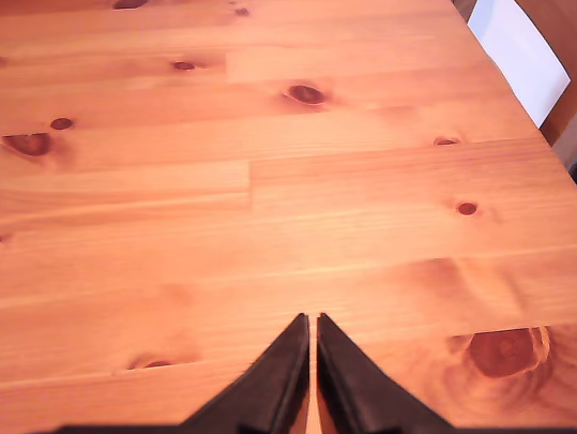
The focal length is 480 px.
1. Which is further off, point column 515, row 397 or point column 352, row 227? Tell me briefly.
The farther one is point column 352, row 227.
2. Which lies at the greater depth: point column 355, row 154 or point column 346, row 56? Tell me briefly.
The more distant is point column 346, row 56.
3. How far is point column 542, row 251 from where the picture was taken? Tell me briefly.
Roughly 10.3 inches.
